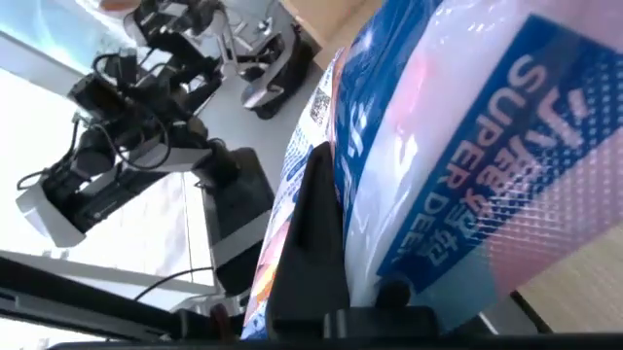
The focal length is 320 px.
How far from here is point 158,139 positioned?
1.694ft

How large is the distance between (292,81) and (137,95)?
1.668 metres

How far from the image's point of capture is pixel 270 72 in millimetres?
2054

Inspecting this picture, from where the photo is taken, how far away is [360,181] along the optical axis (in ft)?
0.234

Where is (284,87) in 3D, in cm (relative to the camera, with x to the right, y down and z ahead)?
(-15.9, -55.6, 208.9)

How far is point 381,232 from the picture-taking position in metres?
0.064

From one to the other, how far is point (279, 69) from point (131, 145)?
1.627 metres

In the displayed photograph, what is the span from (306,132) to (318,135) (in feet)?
0.047

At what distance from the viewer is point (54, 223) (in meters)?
0.530

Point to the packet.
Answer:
(467, 146)

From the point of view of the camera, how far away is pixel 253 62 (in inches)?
83.76

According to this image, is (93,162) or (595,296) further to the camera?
(93,162)

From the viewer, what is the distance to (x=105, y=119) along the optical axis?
0.480 m

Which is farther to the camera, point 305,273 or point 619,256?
point 619,256

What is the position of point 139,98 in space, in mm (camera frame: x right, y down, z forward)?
(-267, -117, 502)

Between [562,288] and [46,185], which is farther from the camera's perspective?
[46,185]

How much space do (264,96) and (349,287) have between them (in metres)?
2.110

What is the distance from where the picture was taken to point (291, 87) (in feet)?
6.914
